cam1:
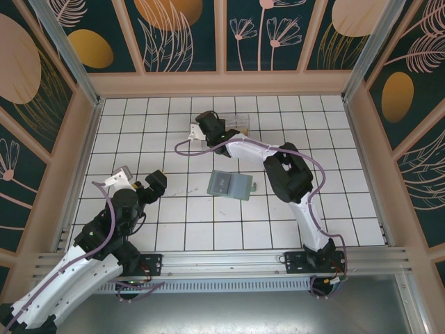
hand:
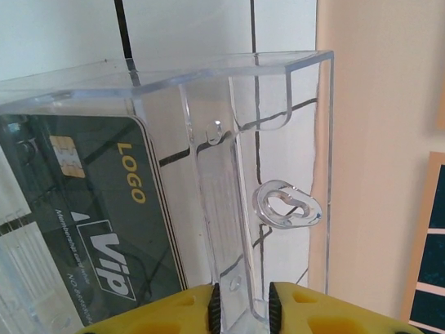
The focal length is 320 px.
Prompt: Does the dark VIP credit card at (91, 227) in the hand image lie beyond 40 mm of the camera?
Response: Yes.

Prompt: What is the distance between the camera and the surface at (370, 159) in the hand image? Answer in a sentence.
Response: The z-distance from the camera to the surface at (370, 159) in the hand image is 324 mm.

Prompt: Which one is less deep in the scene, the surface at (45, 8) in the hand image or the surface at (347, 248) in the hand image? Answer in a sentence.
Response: When the surface at (45, 8) in the hand image and the surface at (347, 248) in the hand image are compared by distance to the camera, the closer is the surface at (45, 8) in the hand image.

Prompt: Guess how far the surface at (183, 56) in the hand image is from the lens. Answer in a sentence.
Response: The surface at (183, 56) in the hand image sits 173 mm from the camera.

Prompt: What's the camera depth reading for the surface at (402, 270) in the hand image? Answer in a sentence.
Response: Judging by eye, the surface at (402, 270) in the hand image is 342 mm from the camera.

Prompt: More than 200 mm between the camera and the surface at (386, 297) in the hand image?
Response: Yes.

